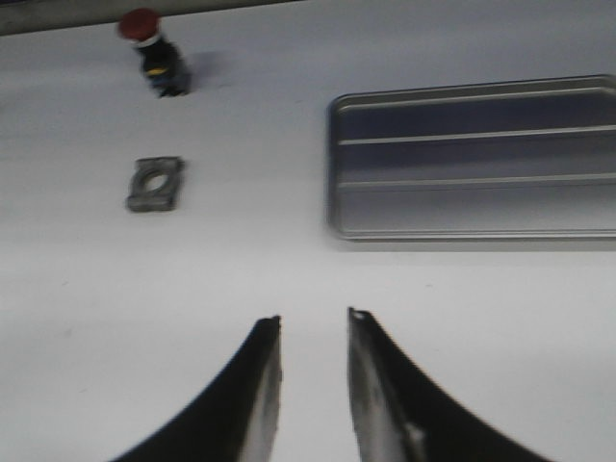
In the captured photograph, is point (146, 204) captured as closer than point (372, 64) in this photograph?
Yes

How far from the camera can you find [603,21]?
418 mm

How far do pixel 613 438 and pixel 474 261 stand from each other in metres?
0.123

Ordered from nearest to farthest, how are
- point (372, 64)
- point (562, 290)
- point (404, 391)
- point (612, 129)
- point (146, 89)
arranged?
point (404, 391)
point (562, 290)
point (612, 129)
point (372, 64)
point (146, 89)

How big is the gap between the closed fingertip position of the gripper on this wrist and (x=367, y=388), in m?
0.017

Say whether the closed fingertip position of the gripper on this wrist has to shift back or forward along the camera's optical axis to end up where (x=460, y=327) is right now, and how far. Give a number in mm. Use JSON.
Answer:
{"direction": "forward", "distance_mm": 186}

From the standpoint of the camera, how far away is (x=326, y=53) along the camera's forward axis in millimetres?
461

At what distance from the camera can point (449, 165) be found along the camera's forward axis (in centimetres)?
36.5

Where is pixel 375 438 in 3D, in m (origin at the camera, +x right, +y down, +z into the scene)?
(0.018, 0.057, 0.124)

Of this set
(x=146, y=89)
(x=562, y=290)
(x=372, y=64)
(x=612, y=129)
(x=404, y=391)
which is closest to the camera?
(x=404, y=391)

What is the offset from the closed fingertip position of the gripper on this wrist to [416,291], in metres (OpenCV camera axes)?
(0.072, 0.016, 0.204)

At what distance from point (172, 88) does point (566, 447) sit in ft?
1.369

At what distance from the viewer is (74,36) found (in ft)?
1.805

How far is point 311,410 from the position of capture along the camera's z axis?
29.2cm

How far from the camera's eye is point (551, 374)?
28.0 cm

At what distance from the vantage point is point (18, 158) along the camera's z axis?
0.459 meters

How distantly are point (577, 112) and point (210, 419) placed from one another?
1.282 ft

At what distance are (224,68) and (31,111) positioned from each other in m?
0.207

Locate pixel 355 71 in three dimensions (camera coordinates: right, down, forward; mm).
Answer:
(47, -138, 441)

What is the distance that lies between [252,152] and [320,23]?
0.170 m

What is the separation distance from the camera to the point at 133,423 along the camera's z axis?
306mm

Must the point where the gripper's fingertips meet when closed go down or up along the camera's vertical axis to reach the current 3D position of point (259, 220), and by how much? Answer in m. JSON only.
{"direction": "up", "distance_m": 0.031}

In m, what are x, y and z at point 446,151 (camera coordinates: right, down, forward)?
(0.111, -0.054, 0.373)

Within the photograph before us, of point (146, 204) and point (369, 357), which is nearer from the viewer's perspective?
point (369, 357)

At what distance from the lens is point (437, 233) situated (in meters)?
0.337

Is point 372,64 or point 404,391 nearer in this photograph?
point 404,391

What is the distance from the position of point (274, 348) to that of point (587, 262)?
0.272 meters
